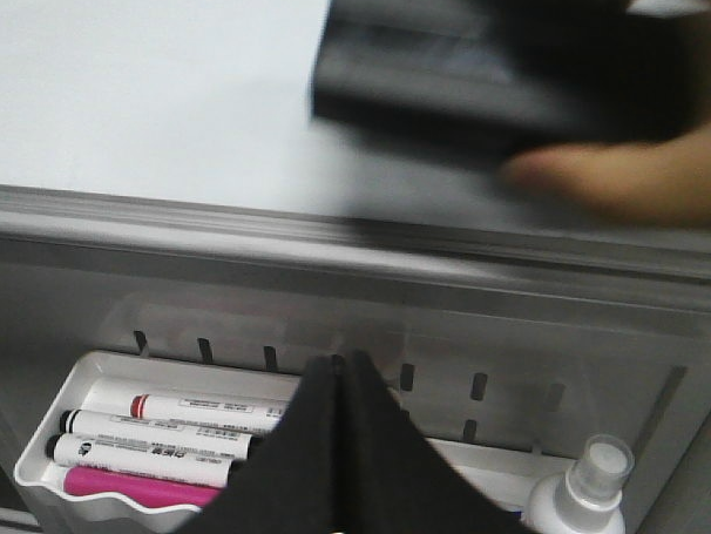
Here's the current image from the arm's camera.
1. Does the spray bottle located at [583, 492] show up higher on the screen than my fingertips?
No.
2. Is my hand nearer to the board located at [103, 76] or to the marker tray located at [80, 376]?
The board.
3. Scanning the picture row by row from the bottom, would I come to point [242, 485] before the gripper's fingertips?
Yes.
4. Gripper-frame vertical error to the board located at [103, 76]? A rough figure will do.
Up: 5 cm.
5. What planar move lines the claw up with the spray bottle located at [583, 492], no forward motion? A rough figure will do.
Right: 11 cm and down: 13 cm.
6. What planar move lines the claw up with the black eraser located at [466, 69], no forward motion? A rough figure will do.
Right: 3 cm and up: 6 cm.
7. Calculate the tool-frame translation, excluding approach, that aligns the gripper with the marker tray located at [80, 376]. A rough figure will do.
Left: 15 cm and down: 13 cm.
